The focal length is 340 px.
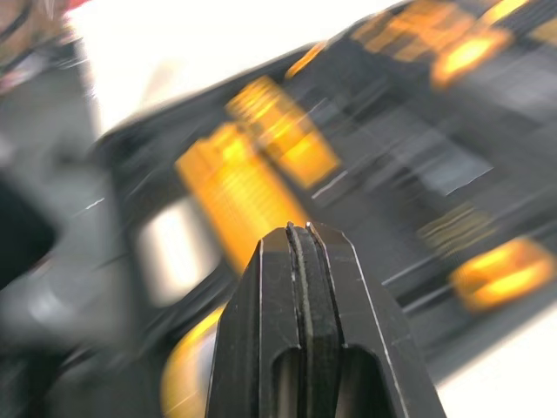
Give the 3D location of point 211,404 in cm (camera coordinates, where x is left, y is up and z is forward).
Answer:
(1.1, -3.0, 5.4)

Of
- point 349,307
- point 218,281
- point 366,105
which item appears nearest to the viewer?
point 349,307

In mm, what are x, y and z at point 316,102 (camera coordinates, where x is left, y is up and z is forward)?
(-23, 67, 211)

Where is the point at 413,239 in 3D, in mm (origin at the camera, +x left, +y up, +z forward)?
(-57, -12, 146)

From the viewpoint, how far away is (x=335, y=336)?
58mm

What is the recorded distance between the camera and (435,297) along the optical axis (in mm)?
128

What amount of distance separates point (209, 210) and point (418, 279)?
107 millimetres

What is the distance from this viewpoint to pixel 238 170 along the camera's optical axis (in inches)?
7.64

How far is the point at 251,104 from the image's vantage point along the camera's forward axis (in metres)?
0.226

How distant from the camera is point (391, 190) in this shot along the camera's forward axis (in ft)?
0.540

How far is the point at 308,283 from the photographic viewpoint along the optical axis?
0.216ft

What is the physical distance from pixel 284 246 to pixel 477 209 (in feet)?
0.357

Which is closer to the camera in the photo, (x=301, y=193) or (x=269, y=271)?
(x=269, y=271)

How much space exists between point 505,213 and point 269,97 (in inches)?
6.00

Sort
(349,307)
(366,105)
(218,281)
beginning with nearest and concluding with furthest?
(349,307), (218,281), (366,105)

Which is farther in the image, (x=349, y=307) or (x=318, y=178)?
(x=318, y=178)

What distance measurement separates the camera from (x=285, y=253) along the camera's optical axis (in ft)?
0.239

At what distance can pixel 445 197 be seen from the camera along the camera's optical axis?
0.154m

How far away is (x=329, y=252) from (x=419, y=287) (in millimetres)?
76

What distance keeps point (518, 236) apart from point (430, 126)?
0.242 feet

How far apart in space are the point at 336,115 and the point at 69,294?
0.341m

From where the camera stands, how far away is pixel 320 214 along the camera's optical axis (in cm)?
16.8

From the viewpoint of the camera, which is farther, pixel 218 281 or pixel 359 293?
pixel 218 281
